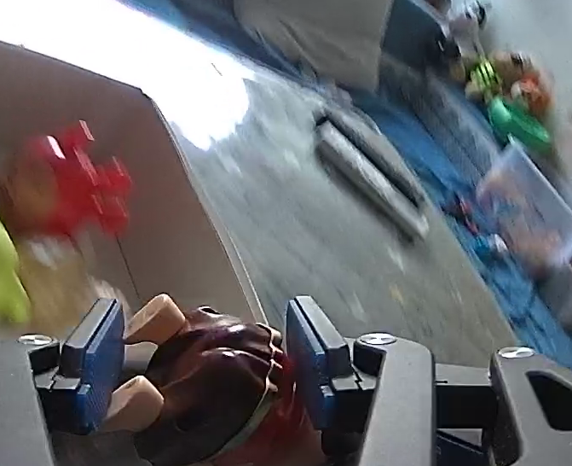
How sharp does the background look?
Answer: Quite blurry
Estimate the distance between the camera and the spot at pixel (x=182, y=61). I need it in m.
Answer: Its depth is about 0.608 m.
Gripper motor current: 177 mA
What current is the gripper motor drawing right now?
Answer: The gripper motor is drawing 177 mA.
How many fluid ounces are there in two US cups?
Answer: There are 16 US fluid ounces in two US cups.
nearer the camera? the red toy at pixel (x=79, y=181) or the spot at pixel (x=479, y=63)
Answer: The red toy at pixel (x=79, y=181) is closest.
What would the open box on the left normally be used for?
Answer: It is normally used for holding or storing things.
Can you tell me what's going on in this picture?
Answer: A gripper is around a shiny dark reddish-brown object beside an open box holding colorful items, with a grey surface and more clutter blurred in the background.
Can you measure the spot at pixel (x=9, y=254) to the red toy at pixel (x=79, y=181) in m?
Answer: Close to 0.065 m.
